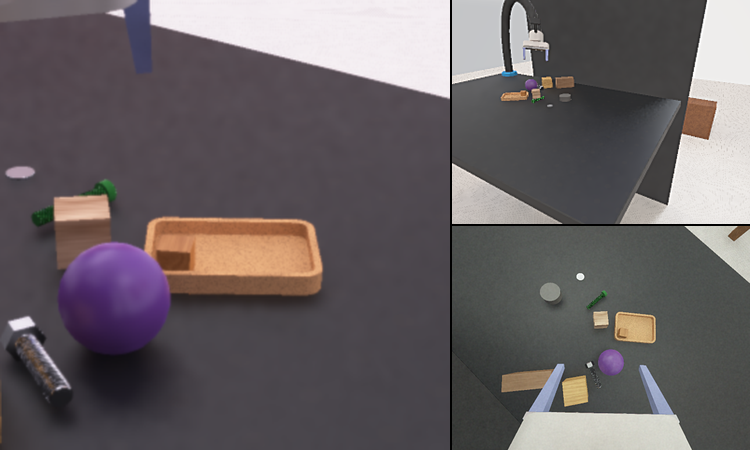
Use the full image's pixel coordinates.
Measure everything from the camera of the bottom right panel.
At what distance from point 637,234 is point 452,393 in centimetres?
82.5

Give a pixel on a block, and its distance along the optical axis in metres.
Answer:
(575, 390), 0.235 metres

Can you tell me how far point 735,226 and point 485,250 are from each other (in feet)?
8.876

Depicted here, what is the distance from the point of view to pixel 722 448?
288mm

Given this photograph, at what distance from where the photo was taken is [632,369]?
0.976ft

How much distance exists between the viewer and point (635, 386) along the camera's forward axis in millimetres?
292

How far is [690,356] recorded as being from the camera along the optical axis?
0.318 metres

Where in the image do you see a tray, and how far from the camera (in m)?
(636, 327), 0.313 m

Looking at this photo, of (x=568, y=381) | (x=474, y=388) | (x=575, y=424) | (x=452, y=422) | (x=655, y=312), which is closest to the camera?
(x=575, y=424)

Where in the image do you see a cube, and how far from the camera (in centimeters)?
(623, 332), 28.7 centimeters

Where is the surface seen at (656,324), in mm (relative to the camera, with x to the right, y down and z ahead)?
(151, -35, 324)

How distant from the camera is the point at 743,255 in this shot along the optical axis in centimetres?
150.3

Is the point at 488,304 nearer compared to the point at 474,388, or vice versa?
the point at 488,304

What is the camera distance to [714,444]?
0.287 metres

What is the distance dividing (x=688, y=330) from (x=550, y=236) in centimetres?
46.1

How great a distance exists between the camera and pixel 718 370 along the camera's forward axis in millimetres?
319

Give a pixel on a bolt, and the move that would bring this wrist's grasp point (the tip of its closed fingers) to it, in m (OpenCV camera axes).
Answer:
[593, 373], offset (-0.017, 0.045, 0.125)

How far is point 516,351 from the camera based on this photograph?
27.9 centimetres

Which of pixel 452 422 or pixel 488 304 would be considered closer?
pixel 488 304

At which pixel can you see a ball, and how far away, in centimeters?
(611, 362), 23.9 centimeters

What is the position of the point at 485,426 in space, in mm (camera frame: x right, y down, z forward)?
(-412, 317, 430)

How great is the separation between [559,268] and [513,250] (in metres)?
0.128
